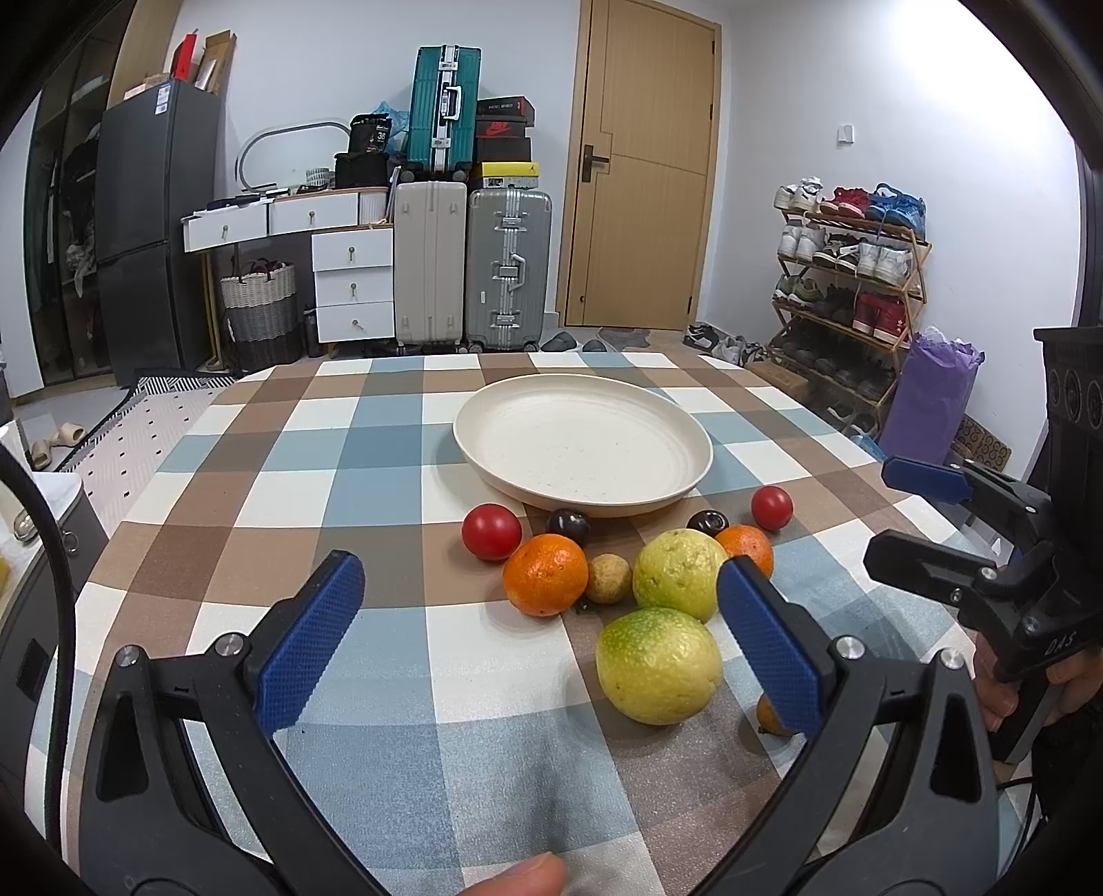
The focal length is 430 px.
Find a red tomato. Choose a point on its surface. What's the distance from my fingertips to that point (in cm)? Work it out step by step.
Where the fingertips would meet: pixel (538, 542), depth ≈ 13.1 cm
Red tomato: pixel (491, 533), depth ≈ 21.3 cm
Ahead = object depth - fingertip depth = 21.3 - 13.1 = 8.2 cm
Right of the fingertips ≈ -2.4 cm
Down from the fingertips ≈ 1.8 cm
Total distance = √(ahead² + right² + down²) = √(8.2² + (-2.4)² + 1.8²) = 8.7 cm
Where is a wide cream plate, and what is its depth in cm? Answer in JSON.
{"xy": [599, 446], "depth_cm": 34.0}
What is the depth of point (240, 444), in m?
0.300
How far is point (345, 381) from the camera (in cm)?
42.7
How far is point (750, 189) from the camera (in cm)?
188.0
